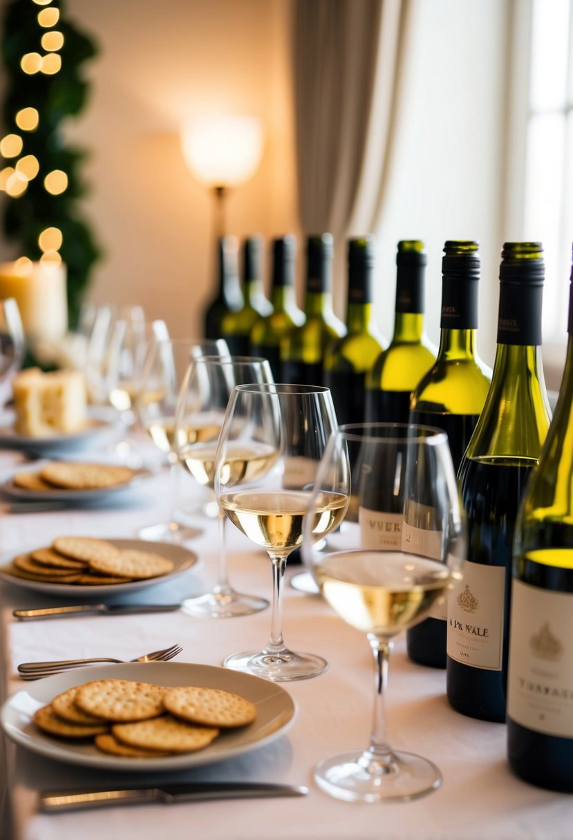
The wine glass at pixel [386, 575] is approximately 81 mm in width.
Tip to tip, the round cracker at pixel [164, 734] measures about 59 mm.
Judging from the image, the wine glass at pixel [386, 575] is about 212 mm long.
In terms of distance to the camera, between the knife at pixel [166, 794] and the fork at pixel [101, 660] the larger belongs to the fork.
